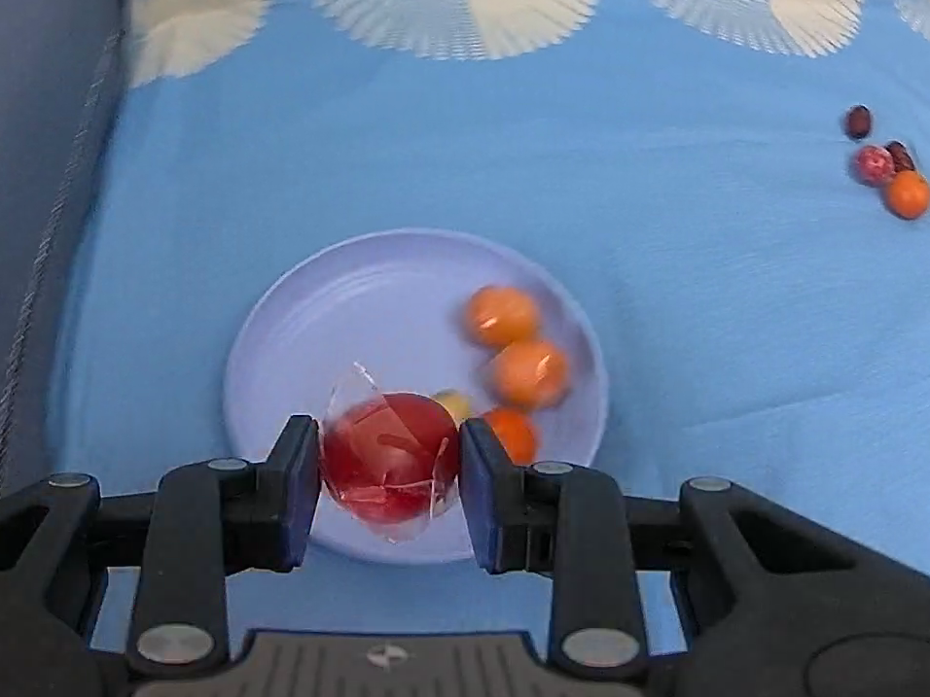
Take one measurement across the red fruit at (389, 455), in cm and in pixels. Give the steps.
Real span ≈ 2.7 cm
Edge pixels: (389, 394), (389, 525)
Span in pixels = 525 - 394 = 131 px
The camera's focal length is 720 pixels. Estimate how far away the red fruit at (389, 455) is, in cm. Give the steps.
Distance from the camera = focal length × real span / span in pixels = 720 × 2.7 / 131 = 14.8 cm
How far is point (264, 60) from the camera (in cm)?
58.2
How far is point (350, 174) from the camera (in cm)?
50.0
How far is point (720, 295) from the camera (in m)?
0.425
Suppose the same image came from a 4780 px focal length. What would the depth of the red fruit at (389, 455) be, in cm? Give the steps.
Distance from the camera = focal length × real span / span in pixels = 4780 × 2.7 / 131 = 98.5 cm
